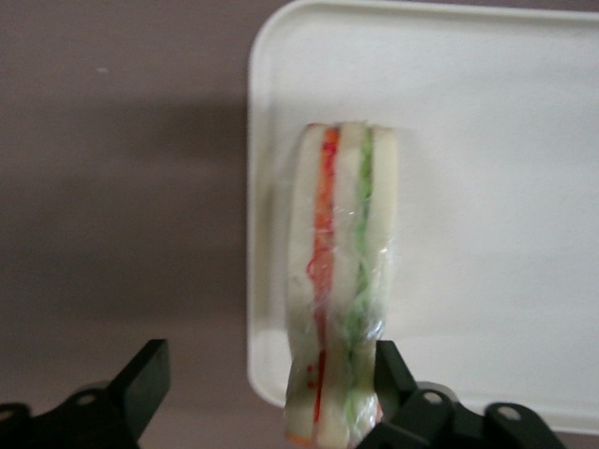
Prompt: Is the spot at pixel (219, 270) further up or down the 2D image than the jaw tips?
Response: The spot at pixel (219, 270) is further up in the 2D image.

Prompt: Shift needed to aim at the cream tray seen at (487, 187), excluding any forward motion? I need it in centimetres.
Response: Getting the TCP in line with the cream tray seen at (487, 187) takes 12.3cm right and 6.8cm up.

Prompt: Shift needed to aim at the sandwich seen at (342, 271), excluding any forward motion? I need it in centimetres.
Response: Getting the TCP in line with the sandwich seen at (342, 271) takes 2.8cm right and 3.7cm up.

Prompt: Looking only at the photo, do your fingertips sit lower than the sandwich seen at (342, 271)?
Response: Yes.

